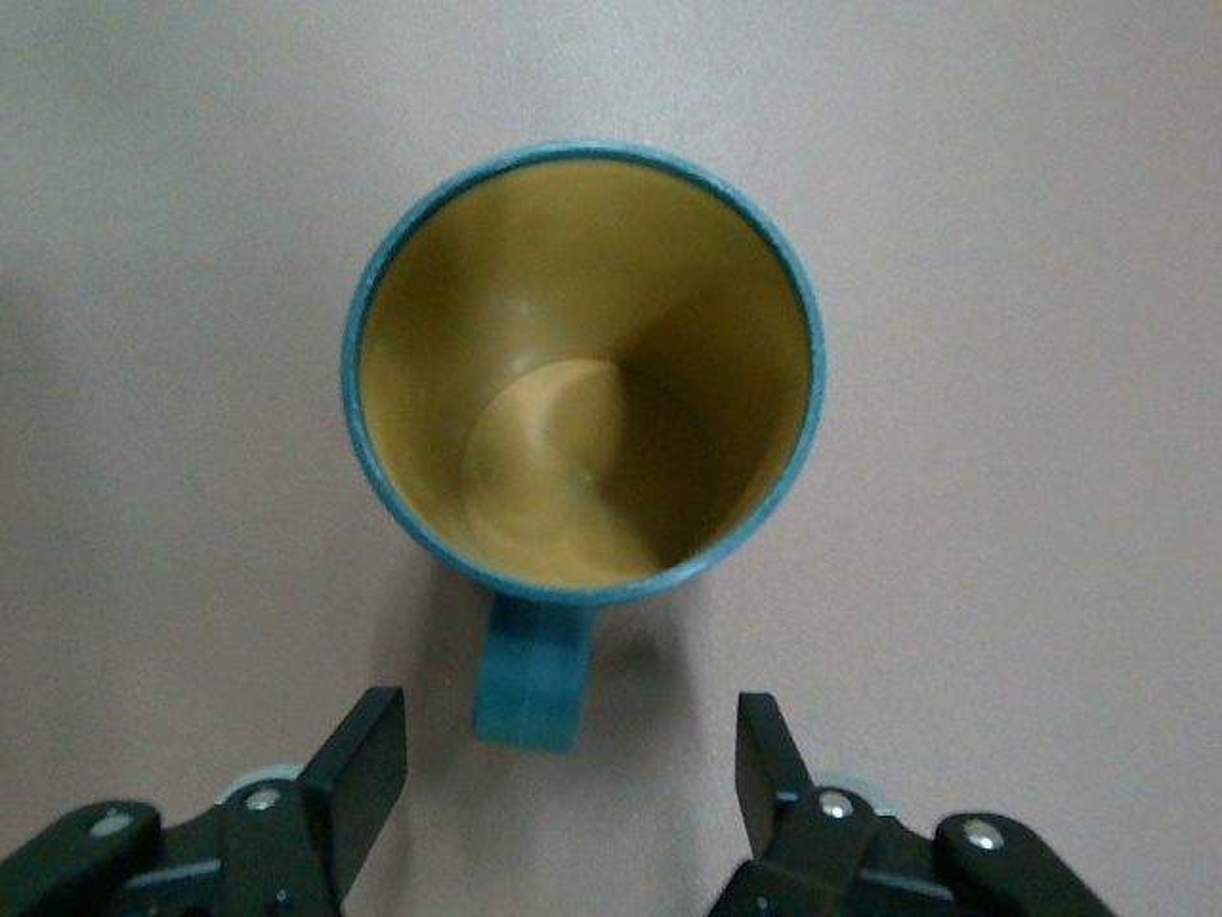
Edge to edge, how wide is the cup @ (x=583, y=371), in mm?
Approximately 75 mm.

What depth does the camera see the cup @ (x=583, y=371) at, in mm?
Approximately 221 mm.

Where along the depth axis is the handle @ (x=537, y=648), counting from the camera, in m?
Approximately 0.125 m.

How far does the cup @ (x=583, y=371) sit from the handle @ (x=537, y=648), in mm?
Approximately 113 mm.

